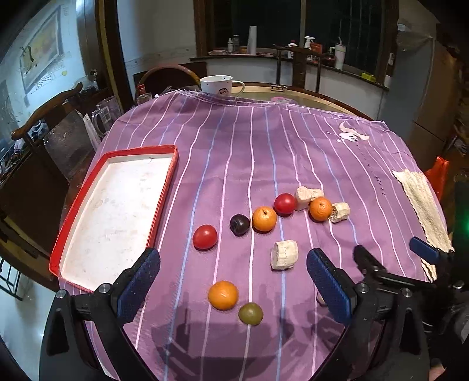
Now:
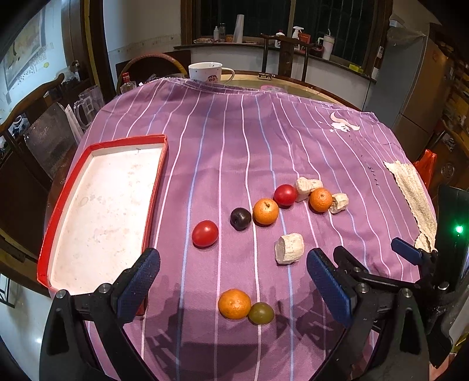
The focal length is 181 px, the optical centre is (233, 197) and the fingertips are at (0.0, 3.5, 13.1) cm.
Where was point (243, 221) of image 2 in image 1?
[241, 227]
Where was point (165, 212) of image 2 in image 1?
[171, 217]
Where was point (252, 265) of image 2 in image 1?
[247, 269]
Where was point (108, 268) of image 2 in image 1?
[114, 264]
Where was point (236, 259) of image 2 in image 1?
[232, 262]
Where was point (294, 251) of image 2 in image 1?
[287, 257]
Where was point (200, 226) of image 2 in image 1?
[201, 230]
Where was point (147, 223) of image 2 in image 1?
[152, 226]
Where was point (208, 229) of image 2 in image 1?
[208, 233]
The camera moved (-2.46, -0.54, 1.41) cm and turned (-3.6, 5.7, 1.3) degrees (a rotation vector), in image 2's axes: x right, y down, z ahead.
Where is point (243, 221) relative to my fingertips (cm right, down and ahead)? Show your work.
Same point in image 1: (241, 227)
Lens distortion: small
Corrected for the turn = (241, 227) rotated by (3.6, -5.7, -1.3) degrees = (224, 215)
Parallax in x = 224 - 243 = -19 px
Pixels from centre = 224 - 233 = -9 px
Depth = (focal length * move right - pixels from centre * move ahead) / parallax = (181 * (-2.46) - (-9) * 1.41) / (-19) = (-445.26 - (-12.69)) / (-19) = -432.57 / (-19) = 22.8 cm
Right of the camera = (x - centre x) * depth / focal length = (243 - 233) * 22.8 / 181 = 1.3 cm
Down from the camera = (y - centre y) * depth / focal length = (221 - 197) * 22.8 / 181 = 3.0 cm
From the fingertips = (right, down, depth) - fingertips = (1.3, 3.0, 22.8) - (0.0, 3.5, 13.1) = (1.3, -0.5, 9.7) cm
Would the fingertips close on that exact spot? no
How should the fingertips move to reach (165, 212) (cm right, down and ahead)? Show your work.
Same point in image 1: (171, 217)
Lens distortion: small
Corrected for the turn = (171, 217) rotated by (3.6, -5.7, -1.3) degrees = (151, 208)
Parallax in x = 151 - 165 = -14 px
Pixels from centre = 151 - 233 = -82 px
Depth = (focal length * move right - pixels from centre * move ahead) / parallax = (181 * (-2.46) - (-82) * 1.41) / (-14) = (-445.26 - (-115.62)) / (-14) = -329.64 / (-14) = 23.5 cm
Right of the camera: about -9.3 cm
Down from the camera: about 2.2 cm
From the fingertips = (right, down, depth) - fingertips = (-9.3, 2.2, 23.5) - (0.0, 3.5, 13.1) = (-9.3, -1.3, 10.4) cm
Would the fingertips close on that exact spot? no
